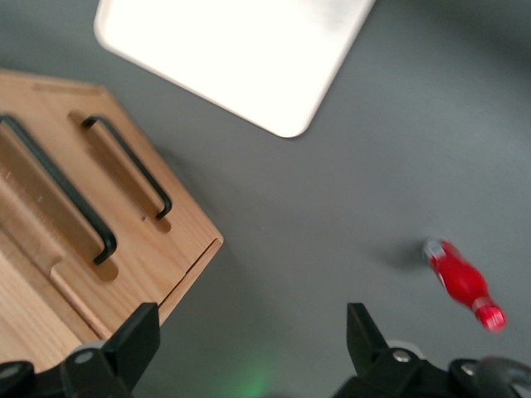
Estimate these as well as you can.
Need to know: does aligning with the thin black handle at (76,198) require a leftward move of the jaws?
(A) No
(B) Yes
(B) Yes
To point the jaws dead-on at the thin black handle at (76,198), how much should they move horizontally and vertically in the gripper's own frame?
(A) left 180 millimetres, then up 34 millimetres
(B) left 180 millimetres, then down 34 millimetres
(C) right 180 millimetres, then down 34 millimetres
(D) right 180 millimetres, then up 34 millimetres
(A) left 180 millimetres, then up 34 millimetres
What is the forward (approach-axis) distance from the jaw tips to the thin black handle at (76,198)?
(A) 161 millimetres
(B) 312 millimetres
(A) 161 millimetres
